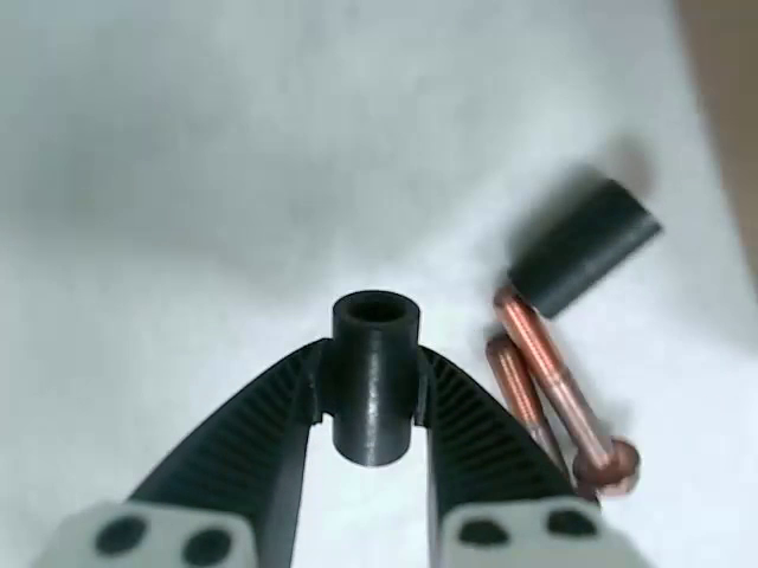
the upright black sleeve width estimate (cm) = 2.4
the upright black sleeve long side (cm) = 4.1
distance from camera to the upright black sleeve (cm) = 11.8
